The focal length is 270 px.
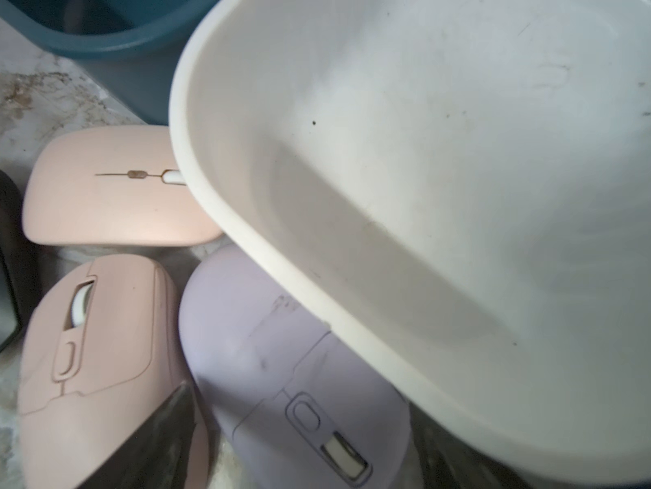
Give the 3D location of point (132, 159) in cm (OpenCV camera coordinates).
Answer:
(-8.9, -3.7, 11.8)

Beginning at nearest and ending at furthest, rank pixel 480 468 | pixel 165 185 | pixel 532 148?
pixel 480 468 → pixel 165 185 → pixel 532 148

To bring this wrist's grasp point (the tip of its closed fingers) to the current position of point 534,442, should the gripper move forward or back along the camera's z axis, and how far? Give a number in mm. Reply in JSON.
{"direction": "back", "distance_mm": 30}

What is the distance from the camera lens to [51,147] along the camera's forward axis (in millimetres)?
125

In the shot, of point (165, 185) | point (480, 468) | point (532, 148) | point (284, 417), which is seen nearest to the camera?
point (480, 468)

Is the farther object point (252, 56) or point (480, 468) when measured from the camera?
point (252, 56)

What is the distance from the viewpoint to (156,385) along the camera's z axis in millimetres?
94

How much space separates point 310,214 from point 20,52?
0.716 feet

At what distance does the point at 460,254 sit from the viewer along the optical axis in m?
0.133

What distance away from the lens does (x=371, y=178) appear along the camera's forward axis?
141mm

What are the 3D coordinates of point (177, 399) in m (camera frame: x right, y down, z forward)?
(-0.046, 0.045, 0.081)

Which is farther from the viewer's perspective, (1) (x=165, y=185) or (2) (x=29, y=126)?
(2) (x=29, y=126)

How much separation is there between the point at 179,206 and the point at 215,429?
0.307 ft

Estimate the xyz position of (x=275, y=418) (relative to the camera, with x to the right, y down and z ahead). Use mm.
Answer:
(-16, 52, 87)

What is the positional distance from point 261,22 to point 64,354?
0.432 feet

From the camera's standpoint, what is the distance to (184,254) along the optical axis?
0.438ft

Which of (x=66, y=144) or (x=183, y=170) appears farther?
(x=66, y=144)

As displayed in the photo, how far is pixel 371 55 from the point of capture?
0.505 feet

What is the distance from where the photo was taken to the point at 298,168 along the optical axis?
14.1cm

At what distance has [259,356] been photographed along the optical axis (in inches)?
3.54

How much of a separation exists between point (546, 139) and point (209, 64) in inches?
6.24

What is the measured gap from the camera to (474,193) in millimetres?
139

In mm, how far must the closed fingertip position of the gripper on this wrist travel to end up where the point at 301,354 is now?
17

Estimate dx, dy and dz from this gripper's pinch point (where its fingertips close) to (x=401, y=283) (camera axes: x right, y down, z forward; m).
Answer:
(0.042, -0.033, 0.036)

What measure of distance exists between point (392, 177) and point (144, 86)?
11.8cm

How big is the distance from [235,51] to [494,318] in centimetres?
14.5

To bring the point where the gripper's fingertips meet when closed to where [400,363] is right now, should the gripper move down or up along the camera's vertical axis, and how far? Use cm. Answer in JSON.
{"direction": "up", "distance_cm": 2.5}
